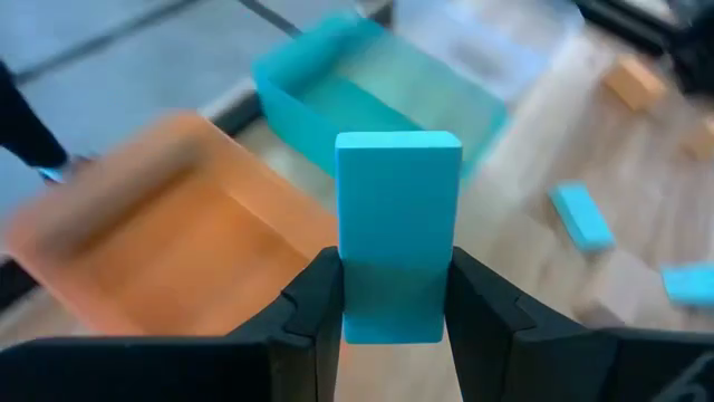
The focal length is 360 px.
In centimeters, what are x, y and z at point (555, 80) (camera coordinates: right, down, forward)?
(24.0, -15.2, 44.0)

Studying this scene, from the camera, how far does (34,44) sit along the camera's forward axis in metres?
1.447

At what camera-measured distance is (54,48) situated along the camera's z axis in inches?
57.24

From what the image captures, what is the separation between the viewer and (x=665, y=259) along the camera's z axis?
0.329 m

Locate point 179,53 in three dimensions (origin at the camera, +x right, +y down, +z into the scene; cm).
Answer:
(-78.2, -65.6, 155.2)

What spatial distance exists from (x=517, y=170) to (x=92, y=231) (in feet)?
1.177

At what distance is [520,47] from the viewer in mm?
458

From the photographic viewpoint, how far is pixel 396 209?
8.8 centimetres

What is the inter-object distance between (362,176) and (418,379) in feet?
0.675

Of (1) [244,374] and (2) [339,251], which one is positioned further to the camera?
(2) [339,251]

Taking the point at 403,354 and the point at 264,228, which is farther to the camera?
the point at 264,228

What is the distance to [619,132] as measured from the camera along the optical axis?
41.1 centimetres

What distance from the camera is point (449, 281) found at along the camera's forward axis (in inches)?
3.67

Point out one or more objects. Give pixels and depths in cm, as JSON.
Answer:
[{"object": "teal block", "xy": [398, 223], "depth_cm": 9.0}]

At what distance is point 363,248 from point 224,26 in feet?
6.279

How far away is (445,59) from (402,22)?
0.216ft

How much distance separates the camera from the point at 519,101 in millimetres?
409

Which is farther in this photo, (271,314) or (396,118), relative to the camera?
(396,118)
